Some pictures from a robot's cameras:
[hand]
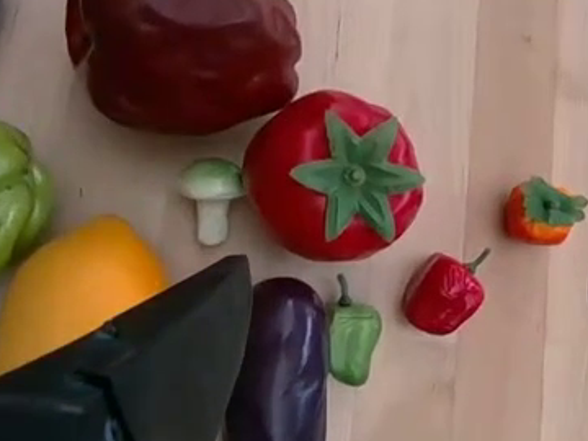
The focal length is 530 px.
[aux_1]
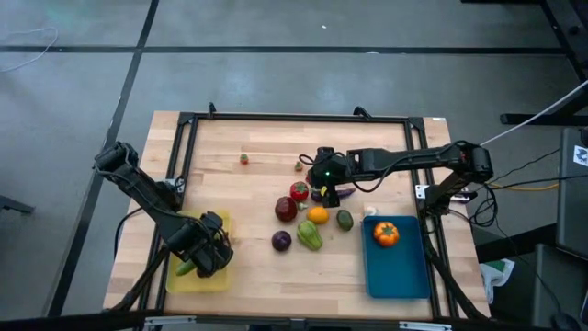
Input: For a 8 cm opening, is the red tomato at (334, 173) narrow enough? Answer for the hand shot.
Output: Yes.
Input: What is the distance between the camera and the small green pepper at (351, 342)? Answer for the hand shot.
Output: Approx. 21.7 cm.
